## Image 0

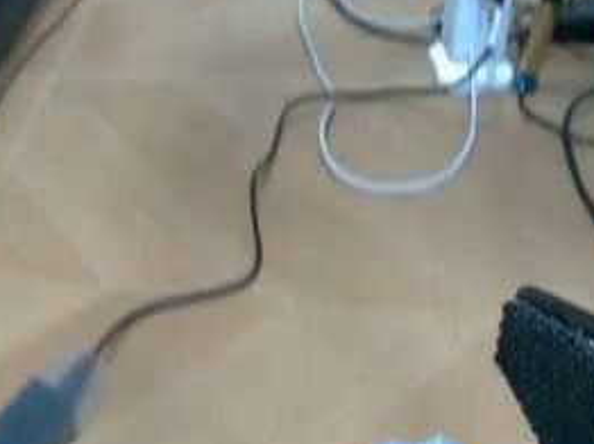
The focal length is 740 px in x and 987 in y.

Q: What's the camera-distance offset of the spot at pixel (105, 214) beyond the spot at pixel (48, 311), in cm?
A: Taking the spot at pixel (48, 311) as the reference, the spot at pixel (105, 214) is farther away by 11.7 cm.
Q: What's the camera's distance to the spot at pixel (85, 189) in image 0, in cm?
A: The spot at pixel (85, 189) in image 0 appears at a camera distance of 88.8 cm.
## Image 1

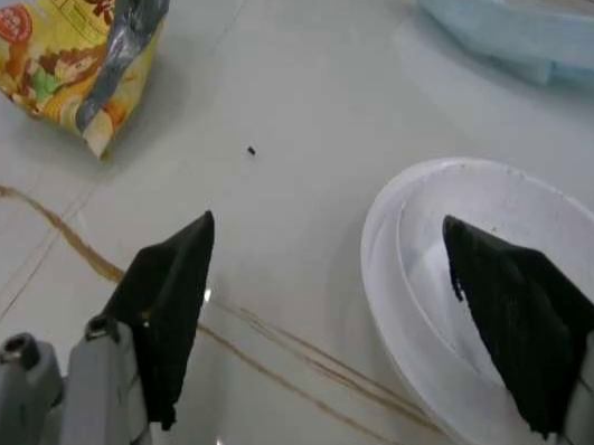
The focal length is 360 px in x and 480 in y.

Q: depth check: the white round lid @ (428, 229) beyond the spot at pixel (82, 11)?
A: No
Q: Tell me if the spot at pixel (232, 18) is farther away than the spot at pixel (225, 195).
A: Yes
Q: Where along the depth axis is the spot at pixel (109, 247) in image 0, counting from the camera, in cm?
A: The spot at pixel (109, 247) in image 0 is at a depth of 81.0 cm.
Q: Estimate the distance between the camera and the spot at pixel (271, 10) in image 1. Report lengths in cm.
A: The spot at pixel (271, 10) in image 1 appears at a camera distance of 26.4 cm.
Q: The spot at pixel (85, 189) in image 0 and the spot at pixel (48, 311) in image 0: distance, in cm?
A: The direct distance between the spot at pixel (85, 189) in image 0 and the spot at pixel (48, 311) in image 0 works out to 18.2 cm.
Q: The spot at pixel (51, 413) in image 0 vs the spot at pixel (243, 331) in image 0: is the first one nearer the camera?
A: Yes
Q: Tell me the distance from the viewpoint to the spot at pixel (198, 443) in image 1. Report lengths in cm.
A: The spot at pixel (198, 443) in image 1 is at a depth of 10.2 cm.
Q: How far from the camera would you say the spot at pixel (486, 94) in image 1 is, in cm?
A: The spot at pixel (486, 94) in image 1 lies at roughly 21.1 cm from the camera.
